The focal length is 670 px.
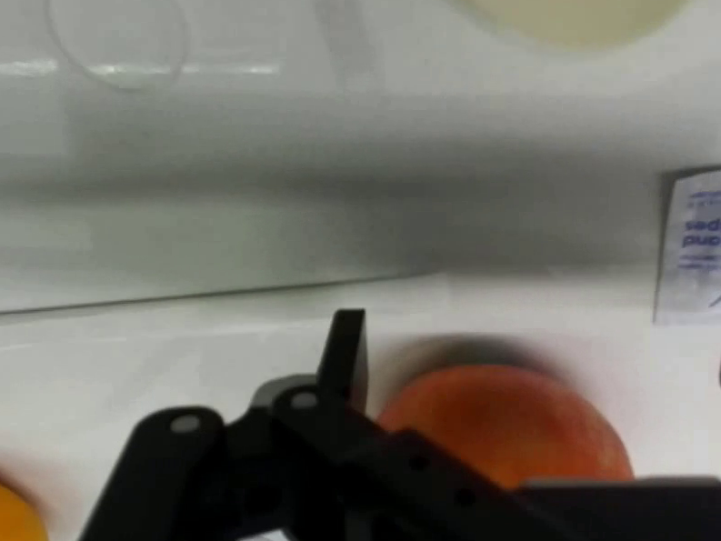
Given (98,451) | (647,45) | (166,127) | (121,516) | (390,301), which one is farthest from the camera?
(98,451)

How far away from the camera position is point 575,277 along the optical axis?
17.1 centimetres

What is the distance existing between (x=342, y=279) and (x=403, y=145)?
4.3 cm

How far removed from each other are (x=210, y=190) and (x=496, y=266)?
7.3cm

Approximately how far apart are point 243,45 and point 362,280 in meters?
0.07

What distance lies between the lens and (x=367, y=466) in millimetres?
92

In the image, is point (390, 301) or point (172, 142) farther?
point (390, 301)

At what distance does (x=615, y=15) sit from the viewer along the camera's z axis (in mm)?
127

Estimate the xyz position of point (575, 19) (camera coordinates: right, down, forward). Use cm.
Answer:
(4.3, -5.0, 12.8)

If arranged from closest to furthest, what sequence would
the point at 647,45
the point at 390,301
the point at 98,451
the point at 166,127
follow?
the point at 647,45 → the point at 166,127 → the point at 390,301 → the point at 98,451

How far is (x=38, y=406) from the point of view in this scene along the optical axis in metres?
0.21

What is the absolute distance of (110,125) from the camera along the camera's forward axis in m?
0.15

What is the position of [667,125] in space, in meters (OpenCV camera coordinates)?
(0.068, -0.032, 0.142)

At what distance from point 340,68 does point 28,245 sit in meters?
0.09

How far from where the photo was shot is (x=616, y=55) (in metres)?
0.13

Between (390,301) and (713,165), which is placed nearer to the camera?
(713,165)

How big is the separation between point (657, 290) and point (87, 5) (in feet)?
0.49

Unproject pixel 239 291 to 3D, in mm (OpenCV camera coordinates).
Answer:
(-32, 5, 180)

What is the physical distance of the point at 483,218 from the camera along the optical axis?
161 millimetres

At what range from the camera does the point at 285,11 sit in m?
0.13

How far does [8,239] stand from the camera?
174 mm

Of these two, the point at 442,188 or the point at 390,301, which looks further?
the point at 390,301

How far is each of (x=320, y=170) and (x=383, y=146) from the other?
1.6cm
